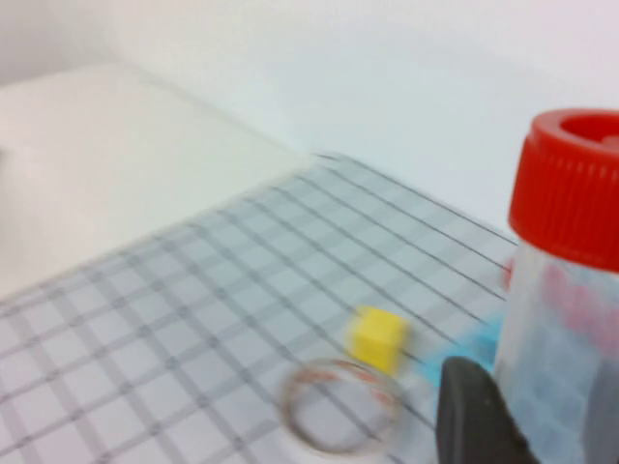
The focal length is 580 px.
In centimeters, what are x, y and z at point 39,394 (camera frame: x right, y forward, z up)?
(-20.8, 46.7, -12.4)

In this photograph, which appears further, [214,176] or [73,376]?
[214,176]

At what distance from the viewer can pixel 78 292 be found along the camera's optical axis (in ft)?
1.866

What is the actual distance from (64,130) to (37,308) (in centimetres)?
39.9

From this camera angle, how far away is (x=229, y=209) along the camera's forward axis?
2.262 ft

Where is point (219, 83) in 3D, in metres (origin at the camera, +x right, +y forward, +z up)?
(-0.126, 0.889, 0.236)

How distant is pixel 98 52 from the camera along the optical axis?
1139mm

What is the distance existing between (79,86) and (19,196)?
0.365 m

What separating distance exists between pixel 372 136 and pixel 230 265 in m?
0.243

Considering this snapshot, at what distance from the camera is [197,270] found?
0.596 m

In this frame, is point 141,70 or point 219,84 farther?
point 141,70

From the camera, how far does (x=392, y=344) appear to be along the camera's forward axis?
469mm

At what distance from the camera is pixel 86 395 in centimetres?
46.6

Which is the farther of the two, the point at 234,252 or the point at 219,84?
the point at 219,84

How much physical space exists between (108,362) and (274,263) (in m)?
0.189

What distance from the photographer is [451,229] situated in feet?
2.138

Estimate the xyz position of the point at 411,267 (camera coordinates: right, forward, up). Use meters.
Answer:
(0.112, 0.597, -0.029)

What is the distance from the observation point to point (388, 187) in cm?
72.9

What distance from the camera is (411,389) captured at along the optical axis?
46.6 centimetres

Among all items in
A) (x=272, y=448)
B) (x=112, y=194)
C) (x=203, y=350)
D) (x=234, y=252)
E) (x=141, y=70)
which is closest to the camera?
(x=272, y=448)

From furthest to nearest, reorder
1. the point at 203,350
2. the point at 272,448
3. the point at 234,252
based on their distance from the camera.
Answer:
the point at 234,252 > the point at 203,350 > the point at 272,448

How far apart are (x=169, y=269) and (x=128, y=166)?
0.239 metres

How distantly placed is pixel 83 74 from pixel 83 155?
1.060 ft
